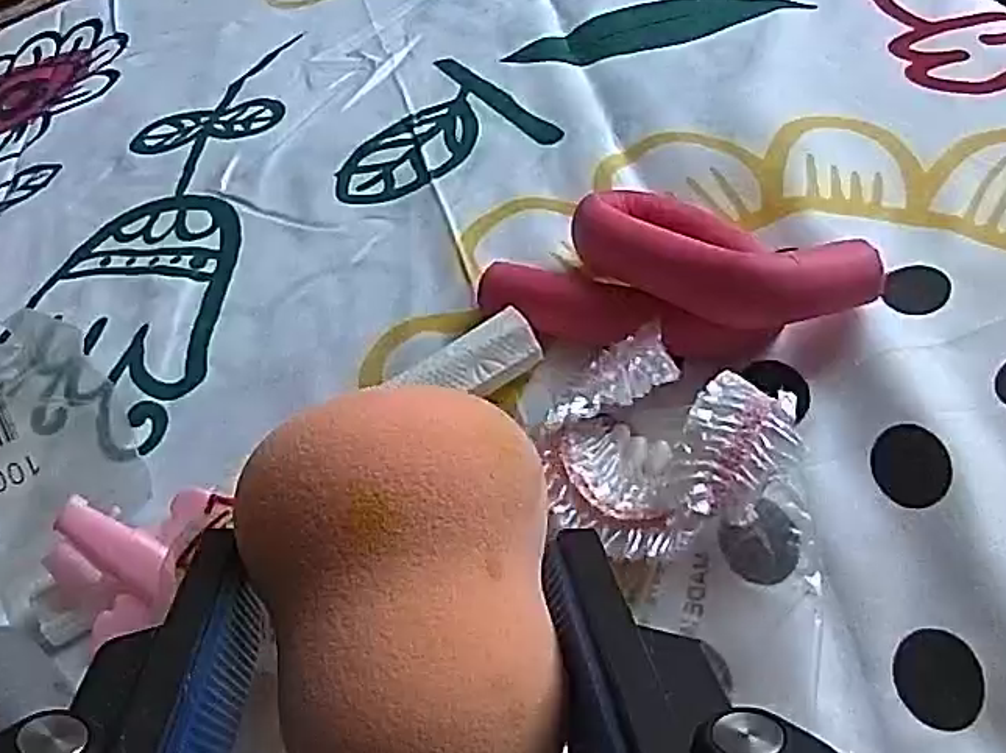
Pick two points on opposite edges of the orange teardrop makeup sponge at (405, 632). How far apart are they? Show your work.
Physical size ≈ 3.0 cm
Endpoints: (278, 661), (543, 601)
Size in pixels = √((543 - 278)² + (661 - 601)²) = 272 px
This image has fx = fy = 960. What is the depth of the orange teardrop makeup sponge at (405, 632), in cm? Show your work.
Depth = focal length · physical size / size in pixels = 960 · 3.0 / 272 = 10.6 cm
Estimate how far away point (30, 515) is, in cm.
24.3
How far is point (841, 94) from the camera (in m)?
0.270
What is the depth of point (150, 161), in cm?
36.7
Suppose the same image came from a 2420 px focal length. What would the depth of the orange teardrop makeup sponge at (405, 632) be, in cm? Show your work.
Depth = focal length · physical size / size in pixels = 2420 · 3.0 / 272 = 26.7 cm
